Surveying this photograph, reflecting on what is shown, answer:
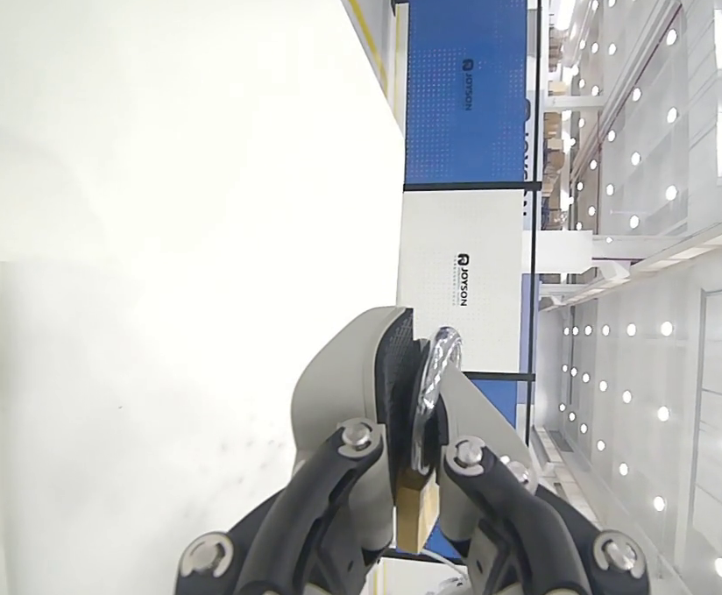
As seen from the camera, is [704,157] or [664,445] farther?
[664,445]

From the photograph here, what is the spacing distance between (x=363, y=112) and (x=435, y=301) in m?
2.801

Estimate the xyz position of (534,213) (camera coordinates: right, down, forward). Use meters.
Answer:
(1.289, -0.633, 3.054)

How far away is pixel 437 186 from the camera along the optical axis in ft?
10.747

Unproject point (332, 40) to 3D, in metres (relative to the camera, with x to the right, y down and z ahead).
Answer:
(-0.025, -0.239, 0.423)

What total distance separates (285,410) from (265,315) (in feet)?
0.288

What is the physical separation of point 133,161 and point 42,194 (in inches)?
1.88

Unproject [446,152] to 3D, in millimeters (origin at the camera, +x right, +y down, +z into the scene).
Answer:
(652, -1095, 3261)

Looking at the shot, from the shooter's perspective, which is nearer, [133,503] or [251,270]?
[133,503]

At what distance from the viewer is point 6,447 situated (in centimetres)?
15.3

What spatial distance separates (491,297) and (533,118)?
1347 millimetres

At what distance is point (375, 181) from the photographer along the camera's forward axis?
593mm

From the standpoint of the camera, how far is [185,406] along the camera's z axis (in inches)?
9.44

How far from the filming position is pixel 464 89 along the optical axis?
127.36 inches

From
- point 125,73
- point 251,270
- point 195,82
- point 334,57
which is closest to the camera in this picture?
point 125,73

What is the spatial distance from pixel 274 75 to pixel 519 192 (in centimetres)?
308.3

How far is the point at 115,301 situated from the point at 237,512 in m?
0.174

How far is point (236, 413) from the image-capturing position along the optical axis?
287 millimetres

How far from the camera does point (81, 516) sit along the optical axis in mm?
179

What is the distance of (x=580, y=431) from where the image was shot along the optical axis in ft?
24.875

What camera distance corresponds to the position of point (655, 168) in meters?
6.059

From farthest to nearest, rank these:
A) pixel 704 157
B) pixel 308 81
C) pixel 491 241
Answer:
pixel 704 157, pixel 491 241, pixel 308 81

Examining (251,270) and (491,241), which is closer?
(251,270)
